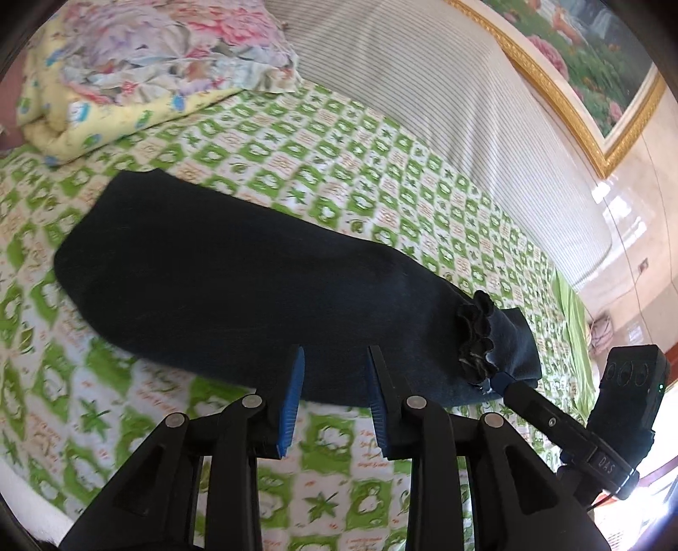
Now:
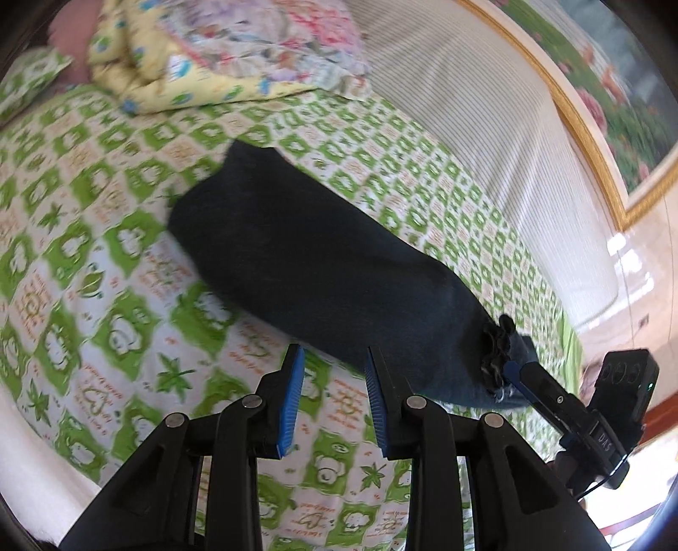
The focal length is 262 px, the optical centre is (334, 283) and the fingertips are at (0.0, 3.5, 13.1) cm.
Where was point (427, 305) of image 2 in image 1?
[369, 301]
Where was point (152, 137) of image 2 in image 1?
[70, 185]
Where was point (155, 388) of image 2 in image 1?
[81, 429]
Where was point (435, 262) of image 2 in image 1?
[382, 248]
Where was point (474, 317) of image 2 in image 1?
[441, 302]
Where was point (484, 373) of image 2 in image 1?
[464, 364]
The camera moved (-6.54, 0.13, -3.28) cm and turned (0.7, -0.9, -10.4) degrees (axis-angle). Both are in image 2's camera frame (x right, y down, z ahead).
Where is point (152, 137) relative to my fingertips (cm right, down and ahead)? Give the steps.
Match in image 1: (70, 185)
Lens distortion: too large to triangulate
Estimated depth ≈ 18.5 cm
Right of the camera ≈ -18.3 cm
Down from the camera ≈ -14.9 cm
From the fingertips = (right, down, depth) − fingertips = (-18.3, -14.9, 18.5) − (0.0, 3.5, 13.1) = (-18.3, -18.4, 5.4) cm
Between the fingers? no
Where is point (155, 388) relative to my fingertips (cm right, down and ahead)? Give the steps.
Match in image 1: (81, 429)
Lens distortion: too large to triangulate
Estimated depth ≈ 11.6 cm
Right of the camera ≈ -10.3 cm
Down from the camera ≈ 6.0 cm
From the fingertips = (right, down, depth) − fingertips = (-10.3, 6.0, 11.6) − (0.0, 3.5, 13.1) = (-10.3, 2.5, -1.5) cm
Between the fingers? no
